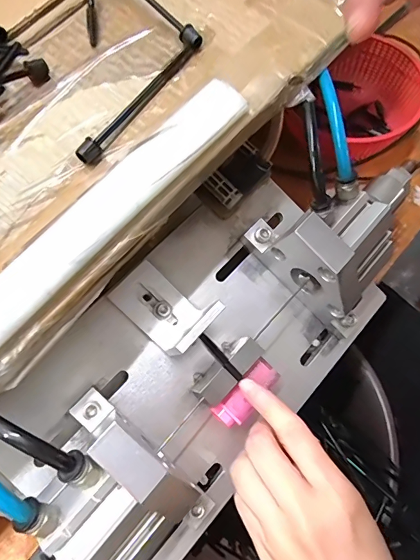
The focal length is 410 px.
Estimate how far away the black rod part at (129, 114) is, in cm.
23.6
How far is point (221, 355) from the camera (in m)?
0.256
